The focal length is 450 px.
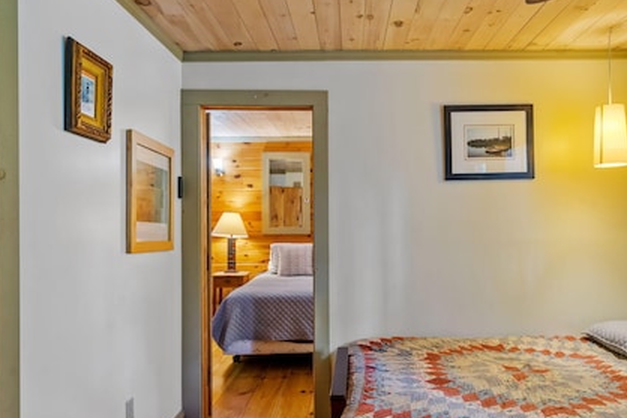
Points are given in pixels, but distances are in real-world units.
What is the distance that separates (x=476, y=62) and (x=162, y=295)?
2.32 meters

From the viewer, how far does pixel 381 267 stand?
276cm

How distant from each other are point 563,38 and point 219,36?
2.00 m

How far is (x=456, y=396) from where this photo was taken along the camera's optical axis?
5.83 ft

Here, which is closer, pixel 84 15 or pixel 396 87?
pixel 84 15

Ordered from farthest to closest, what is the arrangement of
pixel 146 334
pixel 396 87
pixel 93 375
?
pixel 396 87 → pixel 146 334 → pixel 93 375

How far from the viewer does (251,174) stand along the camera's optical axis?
19.4 feet

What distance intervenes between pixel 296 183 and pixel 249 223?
0.78 meters

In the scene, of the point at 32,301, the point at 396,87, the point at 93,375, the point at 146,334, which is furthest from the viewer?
the point at 396,87

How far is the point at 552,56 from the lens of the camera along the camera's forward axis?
2697mm

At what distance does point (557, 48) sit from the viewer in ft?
8.74

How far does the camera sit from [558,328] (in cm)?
262

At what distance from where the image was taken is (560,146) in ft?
8.77

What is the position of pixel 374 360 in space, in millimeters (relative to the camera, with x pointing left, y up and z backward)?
(-324, -794, -2292)

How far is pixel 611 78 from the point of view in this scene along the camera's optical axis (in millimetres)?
2659

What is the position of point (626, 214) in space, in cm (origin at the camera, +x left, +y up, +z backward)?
(-200, -4, -262)

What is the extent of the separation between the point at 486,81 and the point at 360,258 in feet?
4.51

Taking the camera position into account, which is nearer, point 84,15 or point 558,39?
point 84,15

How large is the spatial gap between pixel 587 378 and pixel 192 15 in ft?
8.59

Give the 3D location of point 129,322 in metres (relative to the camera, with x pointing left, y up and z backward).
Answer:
(0.83, -0.53, -2.19)

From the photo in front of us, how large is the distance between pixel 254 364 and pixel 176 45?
8.56 ft

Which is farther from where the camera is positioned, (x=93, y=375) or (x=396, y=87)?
(x=396, y=87)

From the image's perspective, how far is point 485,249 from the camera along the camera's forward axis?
270 centimetres
